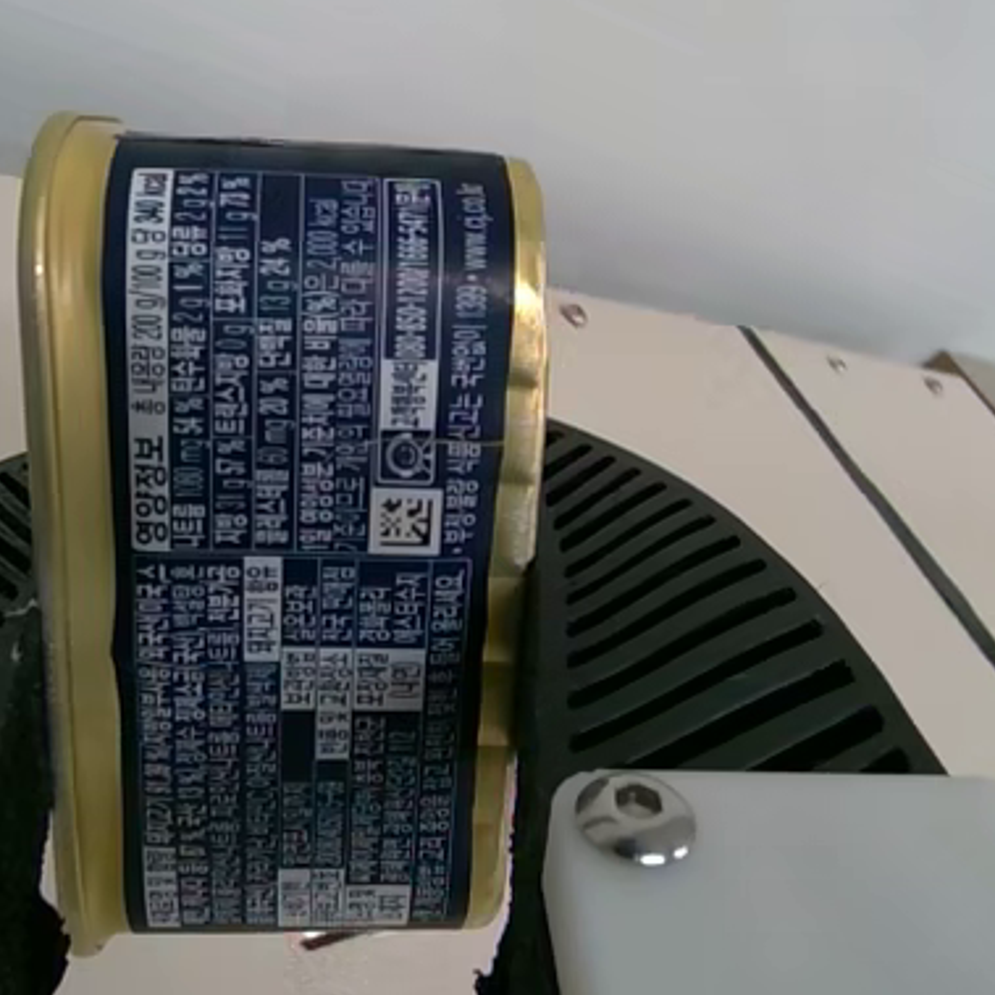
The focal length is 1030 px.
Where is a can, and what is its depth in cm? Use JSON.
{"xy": [290, 345], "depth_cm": 9.3}
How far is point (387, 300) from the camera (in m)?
0.09
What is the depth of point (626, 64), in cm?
43.6
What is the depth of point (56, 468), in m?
0.09
